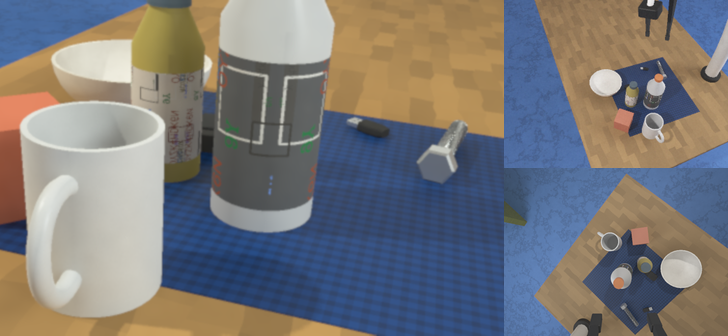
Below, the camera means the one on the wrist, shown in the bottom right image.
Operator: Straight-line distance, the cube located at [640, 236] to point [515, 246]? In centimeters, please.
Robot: 169.0
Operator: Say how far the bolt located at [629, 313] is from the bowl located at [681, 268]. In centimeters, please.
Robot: 28.3
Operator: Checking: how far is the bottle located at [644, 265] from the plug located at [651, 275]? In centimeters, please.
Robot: 13.3
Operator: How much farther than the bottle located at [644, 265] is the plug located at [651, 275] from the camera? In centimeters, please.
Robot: 10.7
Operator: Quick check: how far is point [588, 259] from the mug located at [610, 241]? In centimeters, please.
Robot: 13.2
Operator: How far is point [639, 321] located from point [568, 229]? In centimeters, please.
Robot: 117.6
